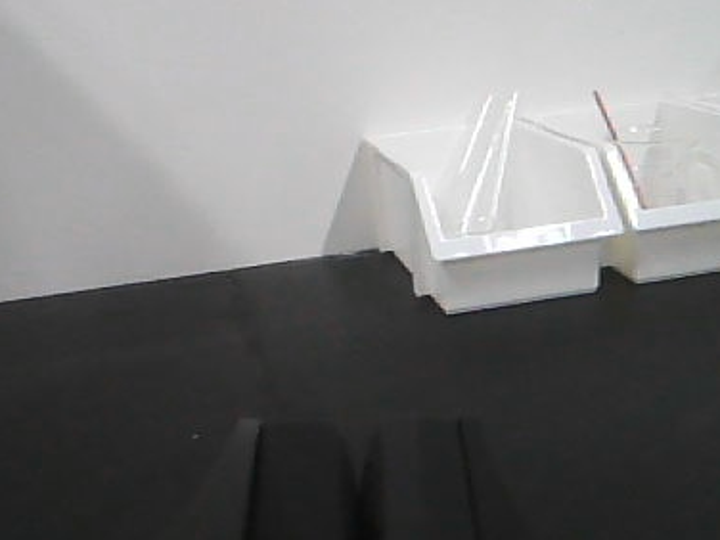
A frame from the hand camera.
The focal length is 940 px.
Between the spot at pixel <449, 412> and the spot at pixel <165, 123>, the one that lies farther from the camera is the spot at pixel <165, 123>.
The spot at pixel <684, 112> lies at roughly 88.9 cm from the camera.
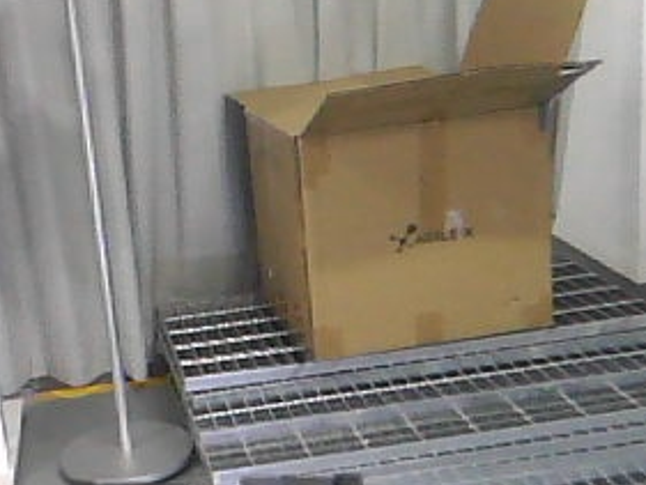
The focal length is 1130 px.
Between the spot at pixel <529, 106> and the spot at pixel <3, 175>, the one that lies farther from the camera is the spot at pixel <3, 175>.
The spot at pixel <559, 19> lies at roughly 222.3 cm from the camera.
